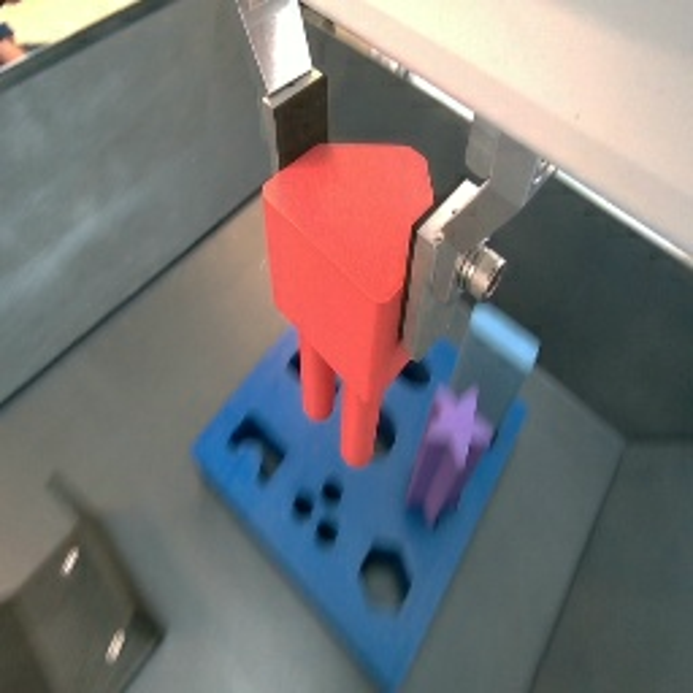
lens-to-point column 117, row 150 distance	50.7 cm
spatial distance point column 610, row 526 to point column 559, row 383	12.5 cm
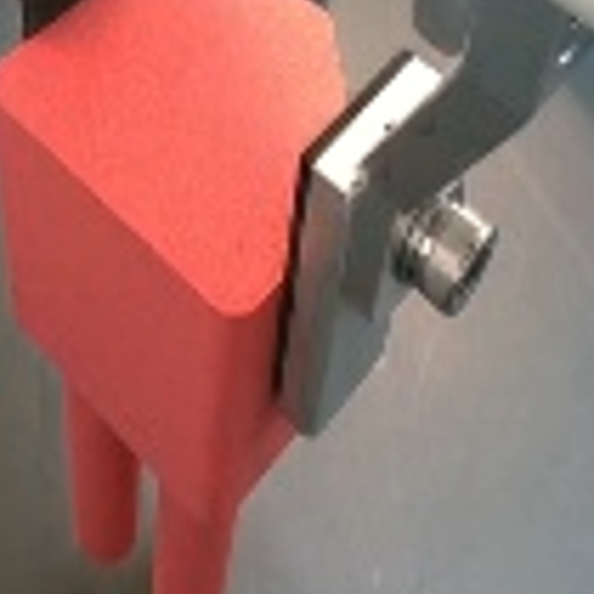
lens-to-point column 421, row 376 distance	26.5 cm
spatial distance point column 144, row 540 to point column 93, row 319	9.5 cm
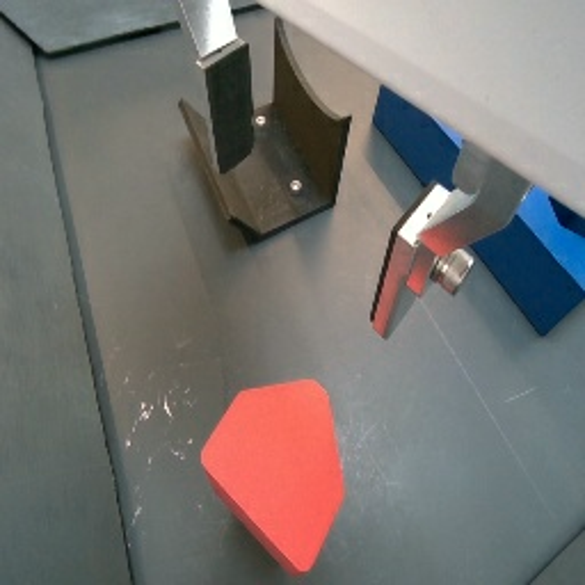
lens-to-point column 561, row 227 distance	27.2 cm
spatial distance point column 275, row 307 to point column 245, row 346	3.5 cm
